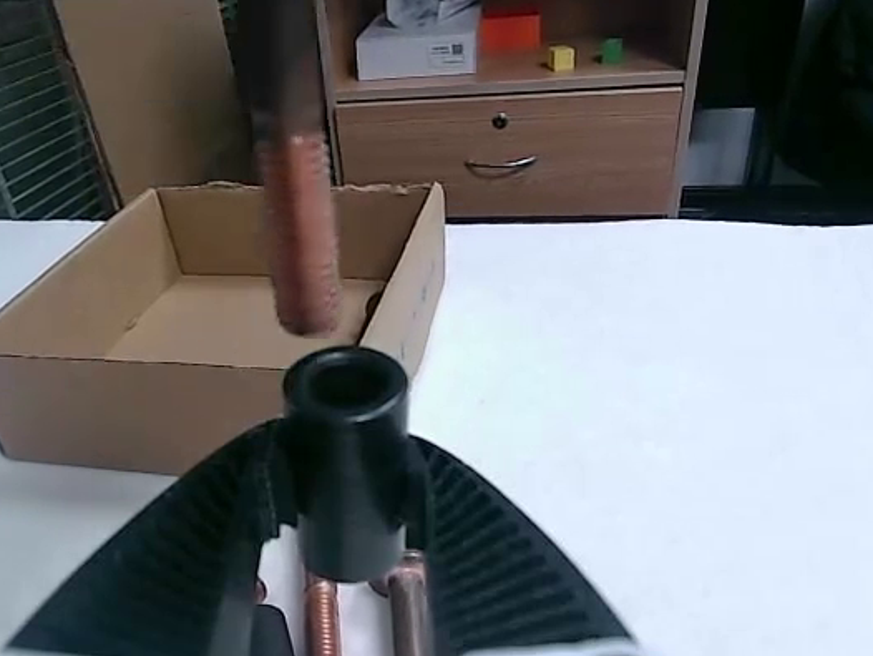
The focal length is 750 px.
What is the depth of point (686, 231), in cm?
39.9
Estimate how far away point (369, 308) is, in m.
0.360
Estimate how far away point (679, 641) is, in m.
0.200
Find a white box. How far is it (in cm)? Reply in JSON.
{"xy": [440, 48], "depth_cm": 112.3}
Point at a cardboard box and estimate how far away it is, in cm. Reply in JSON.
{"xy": [170, 276], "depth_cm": 40.2}
